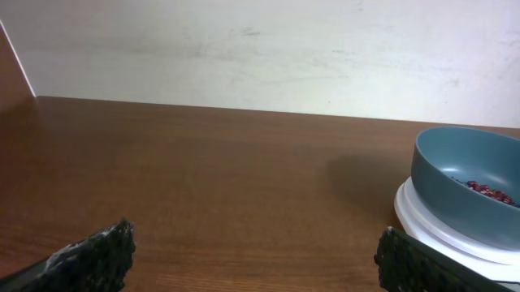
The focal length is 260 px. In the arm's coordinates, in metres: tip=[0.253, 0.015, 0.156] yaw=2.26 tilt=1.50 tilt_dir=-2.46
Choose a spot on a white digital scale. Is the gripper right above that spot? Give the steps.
White digital scale: pixel (493, 262)
Going straight down, the gripper lands: below the picture
Offset right in the picture ≈ 0.242 m
Offset up in the picture ≈ 0.103 m
Picture right, in the arm's axes = (cos(yaw), sin(yaw)) = (cos(2.26), sin(2.26)) = (-0.636, 0.772)
Picture up, in the arm's axes = (-sin(yaw), cos(yaw)) = (-0.772, -0.636)
Move = offset right · picture right + offset up · picture up = 0.242 · (-0.636, 0.772) + 0.103 · (-0.772, -0.636) = (-0.233, 0.121) m
Target = tip + move = (0.253, 0.015) + (-0.233, 0.121) = (0.020, 0.136) m
Length of the move = √((-0.233)² + 0.121²) = 0.263 m
Lined up (within 0.02 m)? 0.263 ≥ 0.02, so no
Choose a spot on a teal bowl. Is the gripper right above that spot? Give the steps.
Teal bowl: pixel (465, 154)
Going straight down, the gripper lands: below the picture
Offset right in the picture ≈ 0.283 m
Offset up in the picture ≈ 0.235 m
Picture right, in the arm's axes = (cos(yaw), sin(yaw)) = (cos(2.26), sin(2.26)) = (-0.636, 0.772)
Picture up, in the arm's axes = (-sin(yaw), cos(yaw)) = (-0.772, -0.636)
Move = offset right · picture right + offset up · picture up = 0.283 · (-0.636, 0.772) + 0.235 · (-0.772, -0.636) = (-0.361, 0.069) m
Target = tip + move = (0.253, 0.015) + (-0.361, 0.069) = (-0.108, 0.084) m
Length of the move = √((-0.361)² + 0.069²) = 0.368 m
Lined up (within 0.02 m)? 0.368 ≥ 0.02, so no
